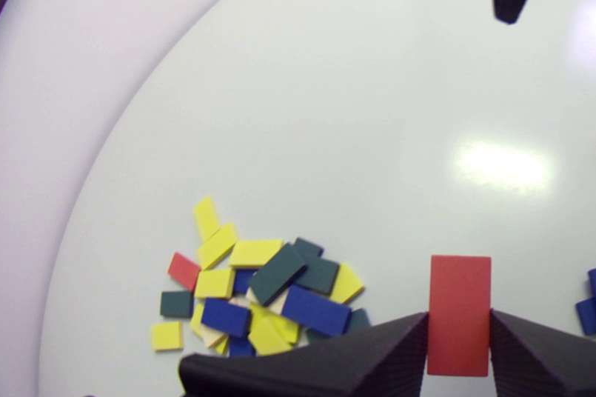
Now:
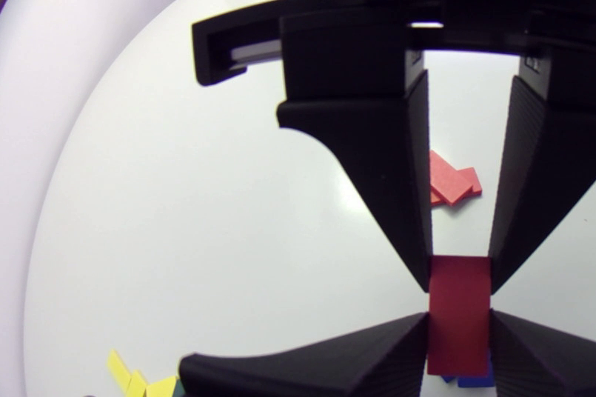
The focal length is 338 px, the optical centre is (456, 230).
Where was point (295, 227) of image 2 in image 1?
[479, 146]
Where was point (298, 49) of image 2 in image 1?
moved
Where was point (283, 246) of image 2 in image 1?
[462, 157]
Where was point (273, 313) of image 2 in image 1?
[431, 215]
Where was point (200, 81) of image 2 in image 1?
out of view
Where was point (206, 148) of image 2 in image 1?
[391, 49]
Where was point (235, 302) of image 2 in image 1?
[389, 192]
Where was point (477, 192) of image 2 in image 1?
out of view
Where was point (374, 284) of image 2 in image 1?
[546, 221]
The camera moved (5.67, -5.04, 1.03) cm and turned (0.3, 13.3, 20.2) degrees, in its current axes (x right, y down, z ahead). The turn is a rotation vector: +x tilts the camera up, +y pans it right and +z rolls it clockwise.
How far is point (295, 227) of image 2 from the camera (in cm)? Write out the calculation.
In image 1: (479, 146)
Lens distortion: too large to triangulate
Estimated depth ≈ 22.4 cm
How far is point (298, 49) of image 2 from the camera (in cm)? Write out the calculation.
In image 1: it moved, so can't triangulate
Estimated depth ≈ 6.1 cm
